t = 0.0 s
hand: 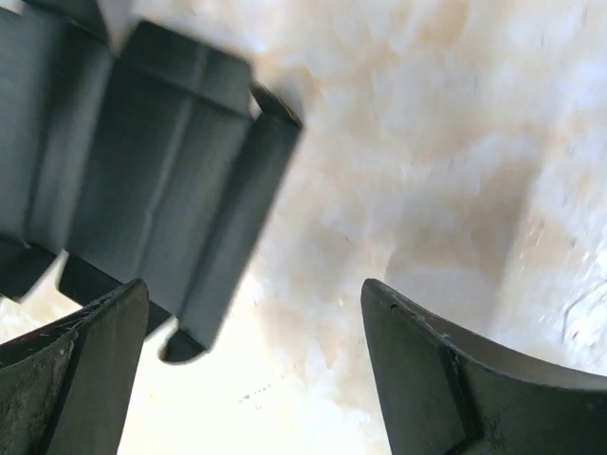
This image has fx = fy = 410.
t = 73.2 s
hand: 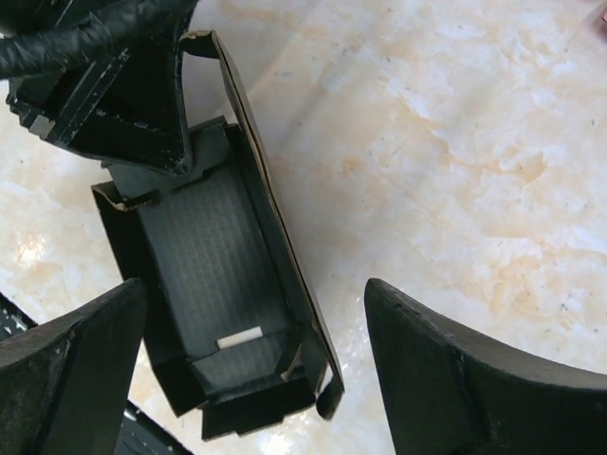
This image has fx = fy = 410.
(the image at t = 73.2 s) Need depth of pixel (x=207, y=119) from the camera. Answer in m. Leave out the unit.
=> 0.262
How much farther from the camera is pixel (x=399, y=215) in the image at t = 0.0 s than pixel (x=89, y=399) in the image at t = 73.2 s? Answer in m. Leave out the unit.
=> 0.071
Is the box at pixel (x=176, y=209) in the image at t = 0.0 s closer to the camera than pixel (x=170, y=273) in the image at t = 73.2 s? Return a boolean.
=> True
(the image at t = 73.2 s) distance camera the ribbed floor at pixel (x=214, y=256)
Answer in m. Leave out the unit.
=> 0.260
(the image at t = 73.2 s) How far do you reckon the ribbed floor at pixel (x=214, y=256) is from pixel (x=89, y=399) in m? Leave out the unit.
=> 0.168
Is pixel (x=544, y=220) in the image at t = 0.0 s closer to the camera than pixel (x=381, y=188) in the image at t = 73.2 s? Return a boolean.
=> True
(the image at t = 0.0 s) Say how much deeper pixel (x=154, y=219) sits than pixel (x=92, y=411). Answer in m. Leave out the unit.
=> 0.117
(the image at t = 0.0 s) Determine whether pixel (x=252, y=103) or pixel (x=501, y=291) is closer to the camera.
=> pixel (x=501, y=291)
